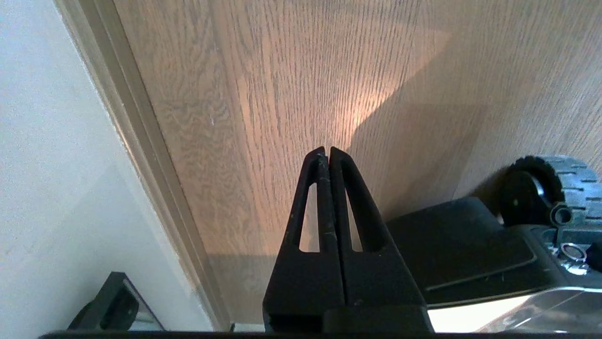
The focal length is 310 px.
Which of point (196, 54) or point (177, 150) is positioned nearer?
point (196, 54)

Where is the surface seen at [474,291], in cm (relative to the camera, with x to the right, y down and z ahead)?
(17.9, 11.9, 31.3)

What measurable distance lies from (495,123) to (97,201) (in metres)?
0.557

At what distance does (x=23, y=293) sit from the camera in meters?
0.286

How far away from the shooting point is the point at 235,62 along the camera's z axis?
410mm

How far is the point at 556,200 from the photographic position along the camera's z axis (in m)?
0.397

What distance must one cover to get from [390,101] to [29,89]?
0.410 meters

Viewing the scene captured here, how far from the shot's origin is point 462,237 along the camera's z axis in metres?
0.394

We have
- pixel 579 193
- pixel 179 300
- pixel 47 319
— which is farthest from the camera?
pixel 179 300

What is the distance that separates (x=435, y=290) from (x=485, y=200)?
0.297 metres

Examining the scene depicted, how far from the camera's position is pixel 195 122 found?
0.473 m

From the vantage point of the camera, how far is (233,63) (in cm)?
41.1

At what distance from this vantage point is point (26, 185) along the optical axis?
0.927 ft

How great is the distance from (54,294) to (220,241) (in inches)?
14.16

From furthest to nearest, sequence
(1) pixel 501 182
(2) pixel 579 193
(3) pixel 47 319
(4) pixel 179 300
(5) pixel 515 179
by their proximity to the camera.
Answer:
1. (4) pixel 179 300
2. (1) pixel 501 182
3. (5) pixel 515 179
4. (2) pixel 579 193
5. (3) pixel 47 319

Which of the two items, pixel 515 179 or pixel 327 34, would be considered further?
pixel 515 179

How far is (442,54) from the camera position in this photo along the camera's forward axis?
1.286 feet

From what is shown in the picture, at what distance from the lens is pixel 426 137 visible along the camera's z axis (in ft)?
1.556

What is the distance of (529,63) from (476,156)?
0.152 meters

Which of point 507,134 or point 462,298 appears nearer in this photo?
point 462,298

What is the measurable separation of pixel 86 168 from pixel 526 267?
0.493 meters

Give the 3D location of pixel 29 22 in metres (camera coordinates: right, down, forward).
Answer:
(-0.246, -0.139, 0.279)

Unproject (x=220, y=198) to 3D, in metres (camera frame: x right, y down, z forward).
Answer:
(-0.150, 0.045, 0.581)
